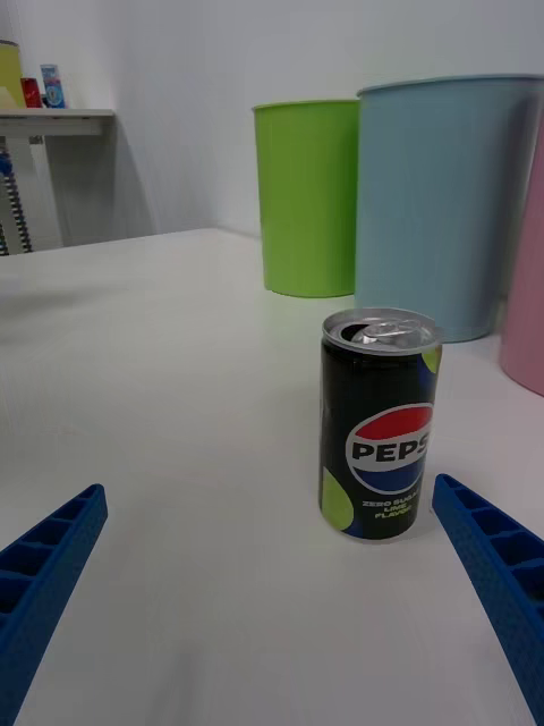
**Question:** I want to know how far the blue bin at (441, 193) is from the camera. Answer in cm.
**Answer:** 37.6 cm

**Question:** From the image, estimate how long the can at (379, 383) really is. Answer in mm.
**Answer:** 110 mm

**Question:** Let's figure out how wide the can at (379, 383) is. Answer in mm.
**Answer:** 47 mm

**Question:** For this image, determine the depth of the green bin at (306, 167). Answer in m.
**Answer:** 0.504 m

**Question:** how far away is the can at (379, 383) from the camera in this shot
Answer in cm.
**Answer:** 17.8 cm

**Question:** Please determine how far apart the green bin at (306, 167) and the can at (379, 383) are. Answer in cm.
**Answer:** 40.0 cm

